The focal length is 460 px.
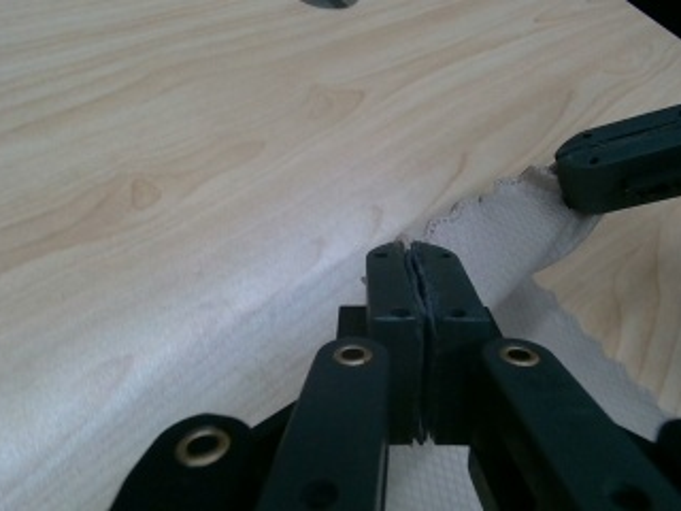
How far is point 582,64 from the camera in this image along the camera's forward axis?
0.31 metres

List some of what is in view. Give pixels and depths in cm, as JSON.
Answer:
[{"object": "cloth", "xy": [507, 228], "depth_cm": 14.9}]

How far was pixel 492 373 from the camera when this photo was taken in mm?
66

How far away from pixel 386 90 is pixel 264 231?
0.12 metres

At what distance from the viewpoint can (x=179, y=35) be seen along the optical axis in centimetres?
24.5

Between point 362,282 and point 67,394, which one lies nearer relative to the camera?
point 67,394

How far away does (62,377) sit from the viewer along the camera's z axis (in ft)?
0.49

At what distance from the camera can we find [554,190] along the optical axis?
0.523ft

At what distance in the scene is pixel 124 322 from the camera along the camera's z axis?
0.16m

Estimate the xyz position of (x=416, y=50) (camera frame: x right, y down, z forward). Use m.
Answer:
(0.047, -0.126, 0.281)

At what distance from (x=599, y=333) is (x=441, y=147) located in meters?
0.12

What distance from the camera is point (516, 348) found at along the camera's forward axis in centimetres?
7.1

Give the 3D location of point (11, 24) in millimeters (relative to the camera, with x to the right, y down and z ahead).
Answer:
(-156, -110, 225)

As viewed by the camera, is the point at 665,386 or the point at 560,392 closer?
the point at 560,392

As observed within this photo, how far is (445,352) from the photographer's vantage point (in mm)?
77

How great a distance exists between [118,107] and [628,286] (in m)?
0.25

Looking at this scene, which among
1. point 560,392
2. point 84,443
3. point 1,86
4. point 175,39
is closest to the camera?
point 560,392
